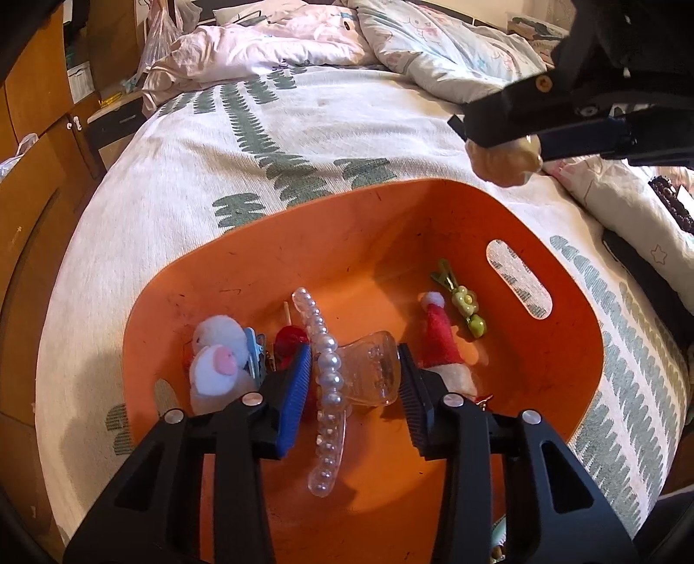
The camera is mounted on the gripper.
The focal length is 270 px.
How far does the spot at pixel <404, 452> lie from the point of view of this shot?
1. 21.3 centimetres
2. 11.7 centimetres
2. 11.7 centimetres
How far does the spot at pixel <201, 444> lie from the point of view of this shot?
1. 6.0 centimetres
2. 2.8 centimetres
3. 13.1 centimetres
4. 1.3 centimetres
1. 6.0 centimetres
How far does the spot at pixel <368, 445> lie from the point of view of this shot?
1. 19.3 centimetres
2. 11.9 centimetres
2. 11.9 centimetres
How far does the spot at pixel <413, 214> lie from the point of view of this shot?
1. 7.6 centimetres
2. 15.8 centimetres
2. 15.8 centimetres
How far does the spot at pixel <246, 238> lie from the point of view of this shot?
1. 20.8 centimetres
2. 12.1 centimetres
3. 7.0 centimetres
2. 12.1 centimetres
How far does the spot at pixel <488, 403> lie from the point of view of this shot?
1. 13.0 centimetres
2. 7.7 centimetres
1. 13.0 centimetres
